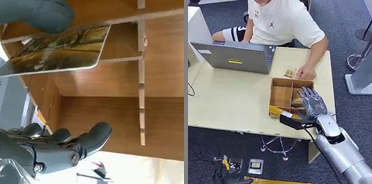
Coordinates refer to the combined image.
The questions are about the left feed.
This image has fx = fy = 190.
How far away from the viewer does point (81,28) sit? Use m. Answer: 0.11 meters
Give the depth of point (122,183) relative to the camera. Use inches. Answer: 24 inches
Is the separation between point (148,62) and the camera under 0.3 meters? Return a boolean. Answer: True
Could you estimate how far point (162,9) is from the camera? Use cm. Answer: 10 centimeters
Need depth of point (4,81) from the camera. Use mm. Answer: 1099 millimeters
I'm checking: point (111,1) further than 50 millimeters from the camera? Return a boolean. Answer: True
